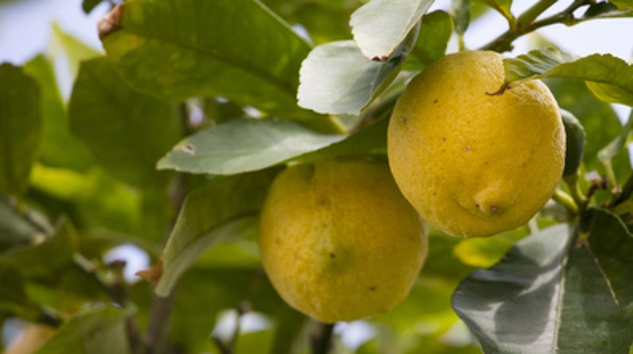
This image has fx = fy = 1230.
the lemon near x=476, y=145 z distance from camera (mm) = 424
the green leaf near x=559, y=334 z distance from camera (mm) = 445
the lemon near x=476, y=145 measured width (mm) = 62
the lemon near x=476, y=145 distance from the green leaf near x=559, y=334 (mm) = 77
